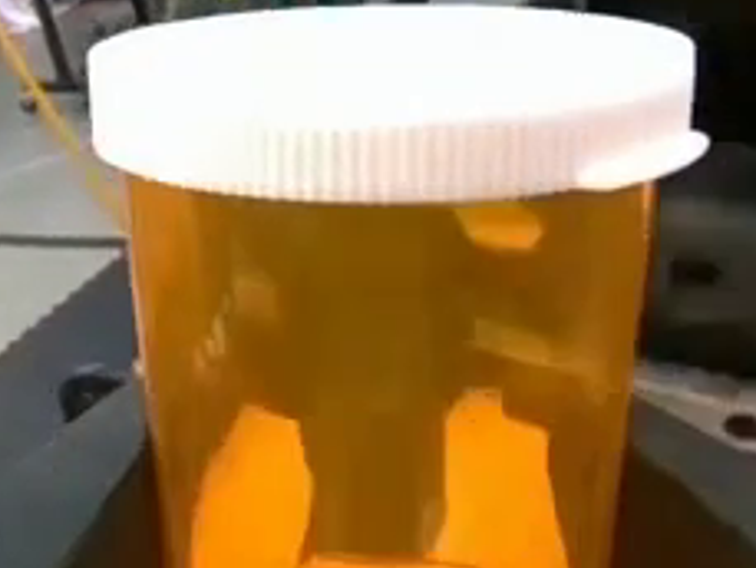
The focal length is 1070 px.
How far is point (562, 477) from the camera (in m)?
0.079
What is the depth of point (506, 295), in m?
0.072
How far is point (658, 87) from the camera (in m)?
0.071
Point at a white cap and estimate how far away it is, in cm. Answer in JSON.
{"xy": [384, 104], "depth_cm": 6.7}
